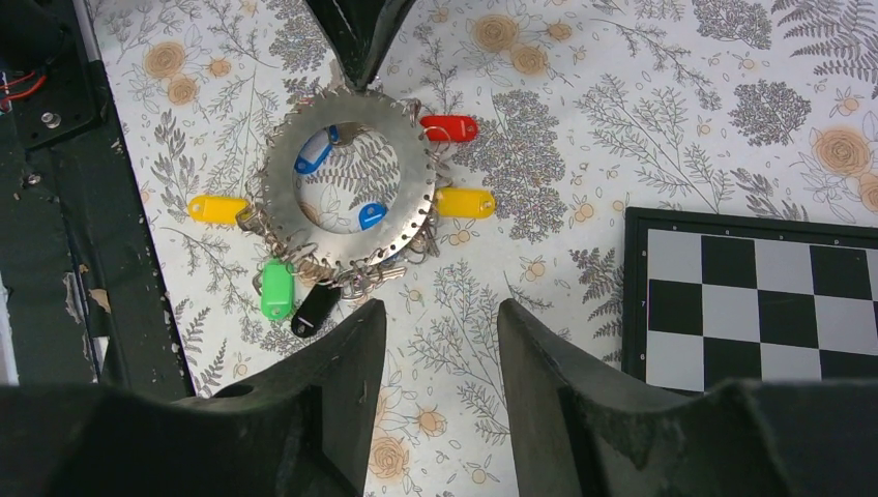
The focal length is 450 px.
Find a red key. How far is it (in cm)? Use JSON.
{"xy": [449, 128], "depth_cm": 35.5}
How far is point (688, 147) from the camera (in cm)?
34.9
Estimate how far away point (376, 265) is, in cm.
34.1
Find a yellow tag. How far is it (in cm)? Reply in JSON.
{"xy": [211, 209], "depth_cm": 35.7}
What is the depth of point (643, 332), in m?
0.297
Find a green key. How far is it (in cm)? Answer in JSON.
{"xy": [275, 304], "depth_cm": 33.4}
